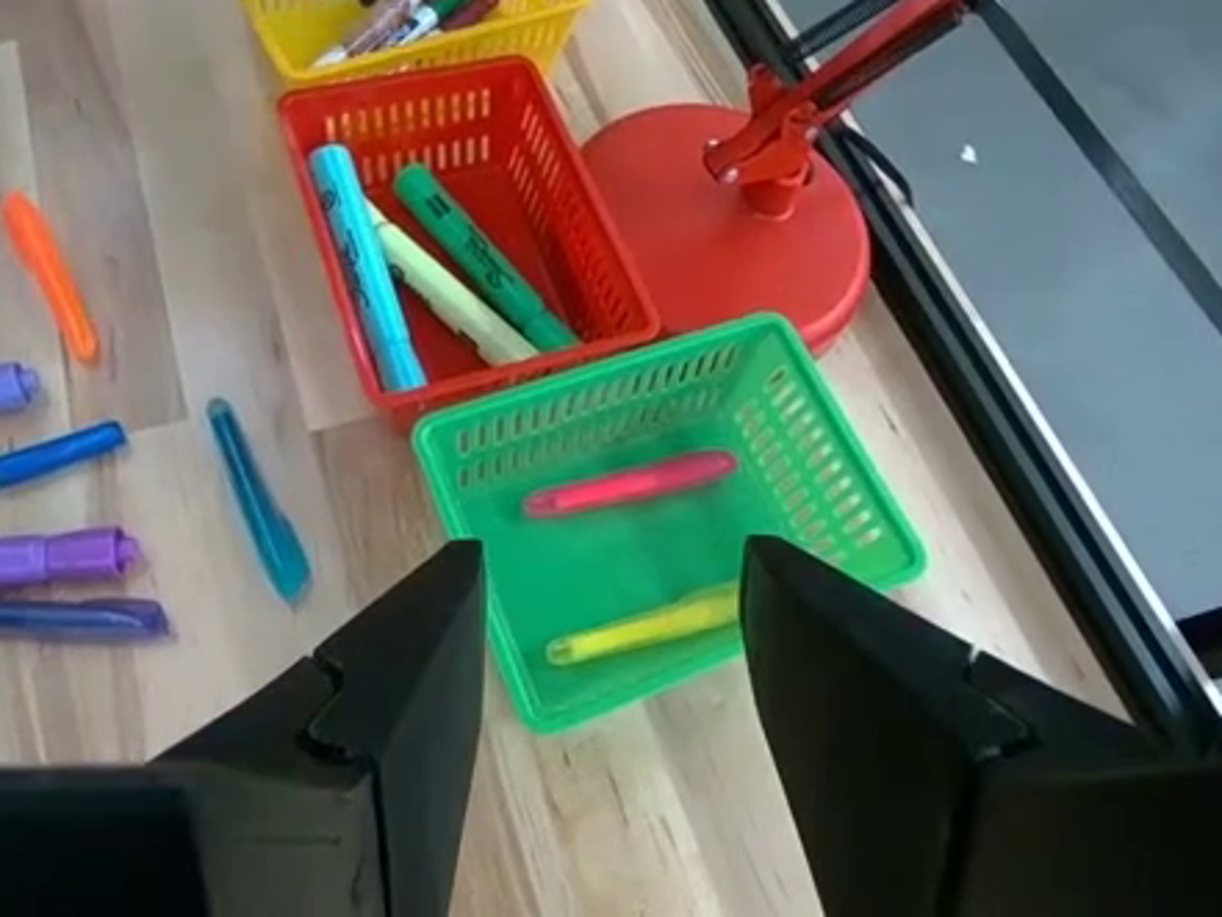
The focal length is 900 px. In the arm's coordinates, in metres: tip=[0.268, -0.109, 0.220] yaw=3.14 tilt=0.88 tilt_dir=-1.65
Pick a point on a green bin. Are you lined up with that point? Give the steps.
Green bin: at (660, 519)
Spot straight below the gripper: (508, 798)
Gap right in the image ≈ 0.060 m
Gap up in the image ≈ 0.105 m
Image right, in the arm's axes = (cos(yaw), sin(yaw)) = (cos(3.14), sin(3.14)) = (-1.000, 0.002)
Image up, in the arm's axes = (-sin(yaw), cos(yaw)) = (-0.002, -1.000)
Move = gap right × image right + gap up × image up = 0.060 × (-1.000, 0.002) + 0.105 × (-0.002, -1.000) = (-0.060, -0.105) m
Target = tip + move = (0.268, -0.109) + (-0.060, -0.105) = (0.208, -0.214) m
Length of the move = √((-0.060)² + (-0.105)²) = 0.121 m
Lined up (within 0.02 m)? 0.121 ≥ 0.02, so no
